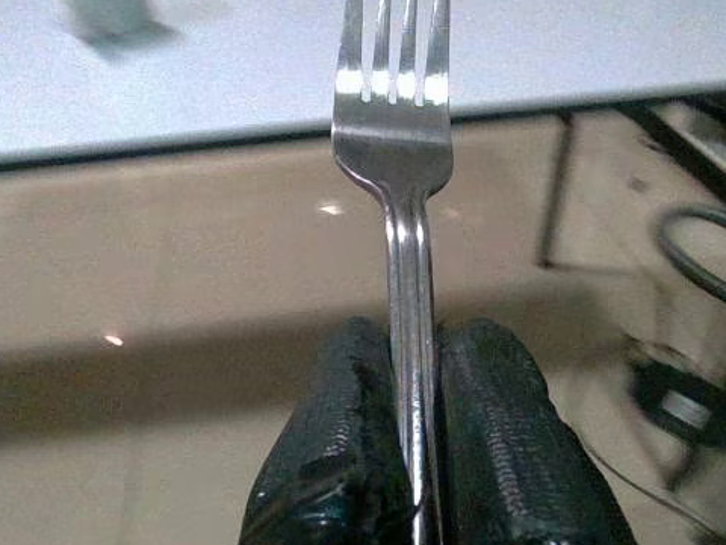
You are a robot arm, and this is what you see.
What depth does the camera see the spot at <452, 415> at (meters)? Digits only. 0.074
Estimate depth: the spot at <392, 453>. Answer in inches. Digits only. 2.7
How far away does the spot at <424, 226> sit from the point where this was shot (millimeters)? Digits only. 108
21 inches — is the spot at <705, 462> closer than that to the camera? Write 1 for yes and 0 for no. 0
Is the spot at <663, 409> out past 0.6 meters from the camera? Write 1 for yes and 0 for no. 1
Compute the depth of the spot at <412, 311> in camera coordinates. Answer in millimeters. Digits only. 95
